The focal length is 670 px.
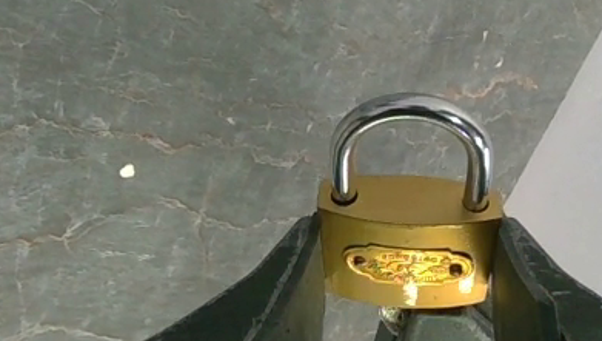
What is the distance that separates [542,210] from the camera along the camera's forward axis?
0.693 metres

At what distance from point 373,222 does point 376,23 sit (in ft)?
0.837

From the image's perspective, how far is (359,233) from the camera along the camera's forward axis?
141mm

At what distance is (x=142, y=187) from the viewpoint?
31.0 centimetres

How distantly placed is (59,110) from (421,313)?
0.555 feet

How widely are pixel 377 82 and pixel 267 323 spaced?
0.325 meters

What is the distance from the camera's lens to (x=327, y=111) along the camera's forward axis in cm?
38.0

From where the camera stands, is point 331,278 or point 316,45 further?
point 316,45

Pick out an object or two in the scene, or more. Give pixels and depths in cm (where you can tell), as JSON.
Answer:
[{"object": "padlock", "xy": [410, 259], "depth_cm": 14.1}, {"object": "shackle", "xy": [410, 102]}]

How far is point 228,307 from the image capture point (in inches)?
3.88

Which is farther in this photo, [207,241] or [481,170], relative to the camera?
[207,241]

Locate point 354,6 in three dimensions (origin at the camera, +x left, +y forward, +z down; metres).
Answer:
(-0.029, 0.355, -0.087)

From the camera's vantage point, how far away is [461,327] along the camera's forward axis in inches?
5.95

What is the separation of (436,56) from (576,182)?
0.329m

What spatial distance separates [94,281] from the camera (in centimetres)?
31.6

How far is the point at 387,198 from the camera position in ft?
0.483

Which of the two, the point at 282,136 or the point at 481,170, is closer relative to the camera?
the point at 481,170

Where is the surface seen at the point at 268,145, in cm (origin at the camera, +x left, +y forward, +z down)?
(1.5, 35.8, -1.3)
